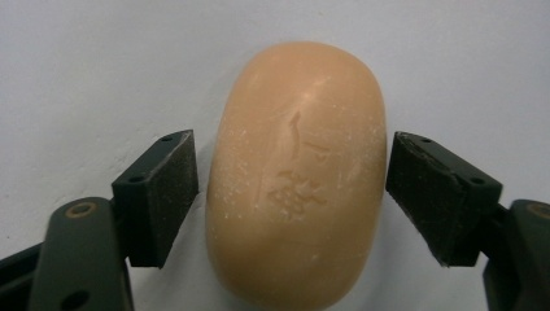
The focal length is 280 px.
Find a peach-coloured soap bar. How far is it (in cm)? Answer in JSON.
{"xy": [298, 171], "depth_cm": 8.0}
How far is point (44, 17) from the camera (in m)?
0.11
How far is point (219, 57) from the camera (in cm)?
11.7
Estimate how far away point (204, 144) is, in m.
0.11
